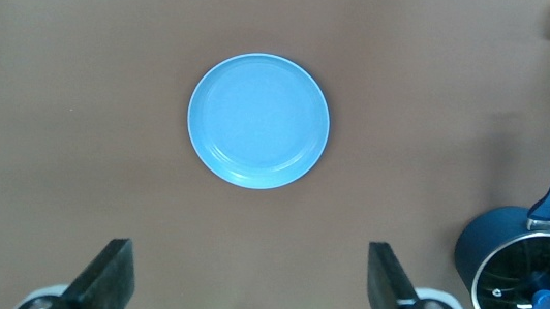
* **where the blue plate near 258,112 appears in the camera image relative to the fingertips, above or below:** above
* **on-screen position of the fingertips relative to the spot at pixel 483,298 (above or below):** above
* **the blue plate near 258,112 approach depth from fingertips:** 16 inches
